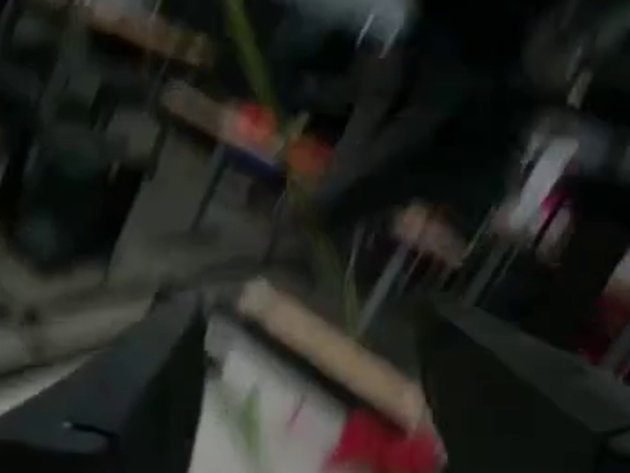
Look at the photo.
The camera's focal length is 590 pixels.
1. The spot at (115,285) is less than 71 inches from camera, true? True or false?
false
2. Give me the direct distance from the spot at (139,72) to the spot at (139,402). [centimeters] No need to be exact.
~430 centimeters
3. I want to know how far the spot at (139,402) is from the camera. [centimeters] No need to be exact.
~7 centimeters
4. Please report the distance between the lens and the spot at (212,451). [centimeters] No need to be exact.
~56 centimeters
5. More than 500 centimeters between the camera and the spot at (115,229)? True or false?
false
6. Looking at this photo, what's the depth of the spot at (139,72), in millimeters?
~4023 millimeters
